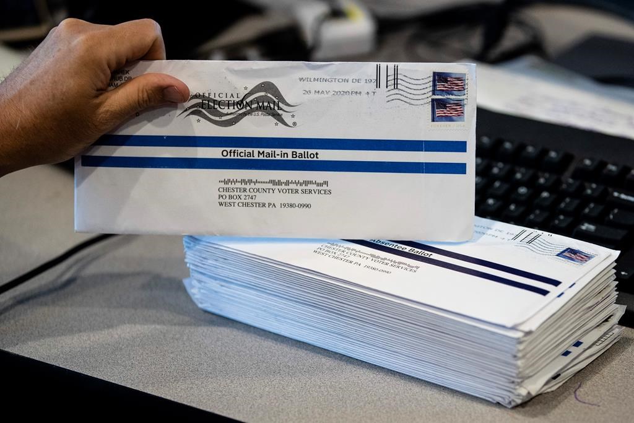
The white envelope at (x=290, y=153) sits 644 mm from the camera.
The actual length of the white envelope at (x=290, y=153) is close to 240 mm.
